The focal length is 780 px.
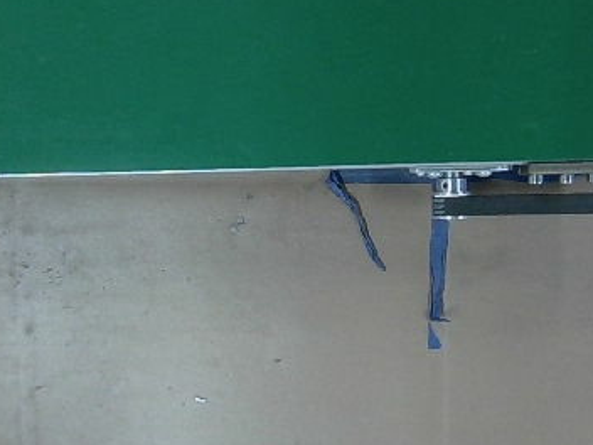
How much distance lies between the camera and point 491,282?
0.45m

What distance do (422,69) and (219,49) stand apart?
9.9cm

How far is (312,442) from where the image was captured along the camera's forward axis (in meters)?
0.46

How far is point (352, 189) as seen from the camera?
0.46m

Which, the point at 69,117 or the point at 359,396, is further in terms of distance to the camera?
the point at 359,396

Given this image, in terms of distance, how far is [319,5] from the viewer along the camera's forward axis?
385 mm

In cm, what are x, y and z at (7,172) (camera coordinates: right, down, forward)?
(-14.4, -2.5, 39.6)

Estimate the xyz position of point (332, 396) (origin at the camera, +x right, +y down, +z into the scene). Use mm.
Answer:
(21, 104, 460)

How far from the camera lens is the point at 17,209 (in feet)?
1.54

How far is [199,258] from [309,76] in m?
0.14

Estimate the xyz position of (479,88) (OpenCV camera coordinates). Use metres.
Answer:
(0.088, -0.064, 0.379)

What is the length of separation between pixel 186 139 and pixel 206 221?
84 mm

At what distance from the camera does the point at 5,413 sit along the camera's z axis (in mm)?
476

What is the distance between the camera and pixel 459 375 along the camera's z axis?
45.4cm

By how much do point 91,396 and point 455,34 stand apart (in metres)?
0.29

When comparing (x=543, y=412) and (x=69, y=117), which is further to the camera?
(x=543, y=412)

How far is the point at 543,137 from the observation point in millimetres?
376

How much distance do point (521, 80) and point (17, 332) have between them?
322mm

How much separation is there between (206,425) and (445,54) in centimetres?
25.4

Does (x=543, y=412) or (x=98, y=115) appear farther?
(x=543, y=412)

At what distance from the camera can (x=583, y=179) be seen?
38.5 centimetres
